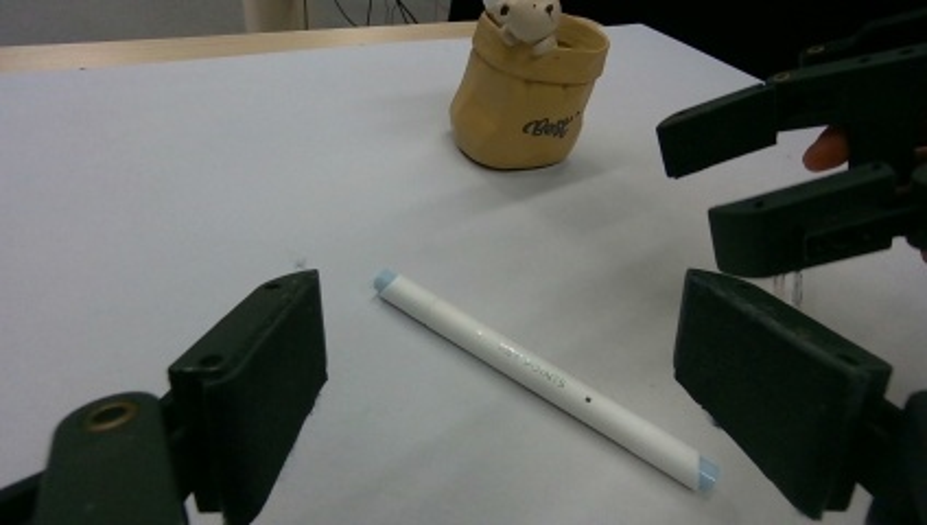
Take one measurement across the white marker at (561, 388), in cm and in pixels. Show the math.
Real size ≈ 14.7 cm
Edge pixels: (377, 275), (713, 481)
Apparent size = √((713 − 377)² + (481 − 275)²) = 394 px
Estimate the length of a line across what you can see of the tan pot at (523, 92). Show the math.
Real size ≈ 7.5 cm
Edge pixels: (467, 70), (585, 108)
Apparent size = √((585 − 467)² + (108 − 70)²) = 124 px
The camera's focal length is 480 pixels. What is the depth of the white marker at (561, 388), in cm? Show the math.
Distance from the camera = focal length × real size ÷ apparent size = 480 × 14.7 ÷ 394 = 17.9 cm
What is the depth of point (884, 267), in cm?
29.3
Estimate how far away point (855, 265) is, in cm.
28.9
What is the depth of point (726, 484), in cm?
17.0
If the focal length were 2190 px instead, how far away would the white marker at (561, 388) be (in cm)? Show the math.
Distance from the camera = focal length × real size ÷ apparent size = 2190 × 14.7 ÷ 394 = 81.7 cm
